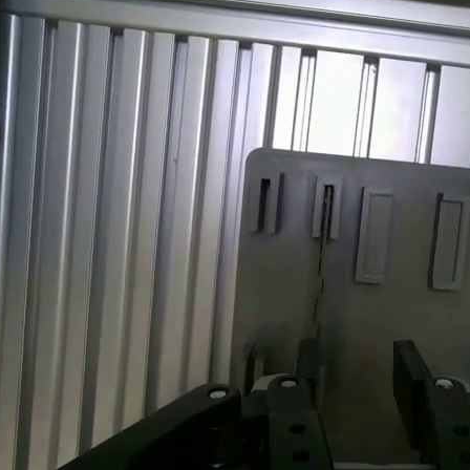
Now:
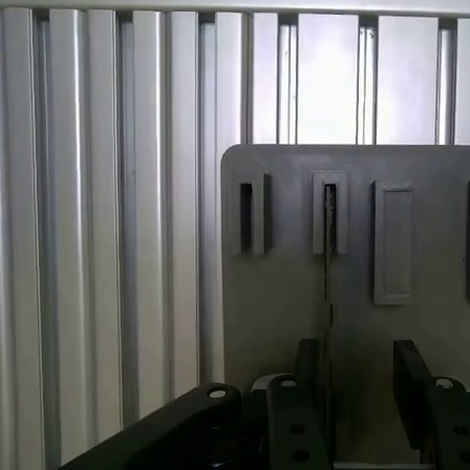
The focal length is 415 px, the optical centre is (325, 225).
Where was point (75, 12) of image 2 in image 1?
[143, 33]
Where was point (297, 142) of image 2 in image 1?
[307, 150]
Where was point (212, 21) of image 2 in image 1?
[249, 49]
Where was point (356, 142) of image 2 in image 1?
[353, 154]
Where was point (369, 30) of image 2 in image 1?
[372, 67]
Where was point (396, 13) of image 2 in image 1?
[393, 56]
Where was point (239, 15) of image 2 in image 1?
[271, 47]
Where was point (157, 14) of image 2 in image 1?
[207, 40]
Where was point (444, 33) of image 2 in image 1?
[431, 74]
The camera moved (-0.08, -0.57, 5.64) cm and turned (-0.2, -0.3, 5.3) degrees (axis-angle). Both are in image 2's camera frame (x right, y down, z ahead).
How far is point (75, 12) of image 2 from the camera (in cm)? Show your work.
In image 1: (143, 33)
Lens distortion: small
With the camera's turn undone = (143, 33) rotated by (0.2, 0.3, -5.3) degrees = (128, 49)
Parallax in x = 128 - 75 = 53 px
Pixels from centre = 128 - 325 = -197 px
Depth = (focal length × move right - pixels from centre × move ahead) / parallax = (415 × (-0.08) - (-197) × 5.64) / 53 = (-33.2 - (-1111.08)) / 53 = 1077.88 / 53 = 20.3 cm
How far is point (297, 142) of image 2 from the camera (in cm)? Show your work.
In image 1: (307, 150)
Lens distortion: small
With the camera's turn undone = (307, 150) rotated by (0.2, 0.3, -5.3) degrees = (302, 150)
Parallax in y = 150 - 142 = 8 px, too small to triangulate
Estimated depth ≈ 20.5 cm
